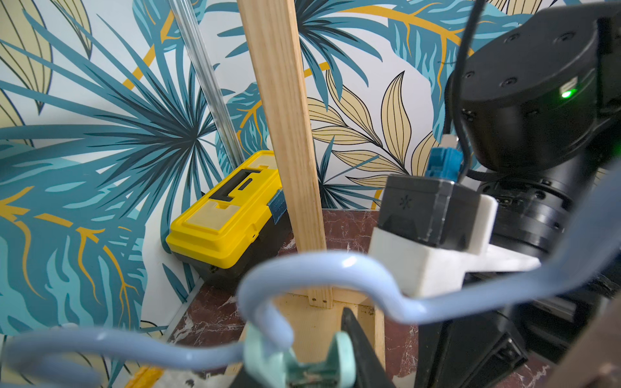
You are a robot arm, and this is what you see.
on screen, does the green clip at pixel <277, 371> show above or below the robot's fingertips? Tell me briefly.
In the photo, the green clip at pixel <277, 371> is below the robot's fingertips.
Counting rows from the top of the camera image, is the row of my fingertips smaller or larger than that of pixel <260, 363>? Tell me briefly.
The row number is smaller for the fingertips.
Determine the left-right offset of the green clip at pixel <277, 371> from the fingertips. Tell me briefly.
1 centimeter left or so.
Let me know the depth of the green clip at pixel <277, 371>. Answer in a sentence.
The camera is 7 centimeters from the green clip at pixel <277, 371>.
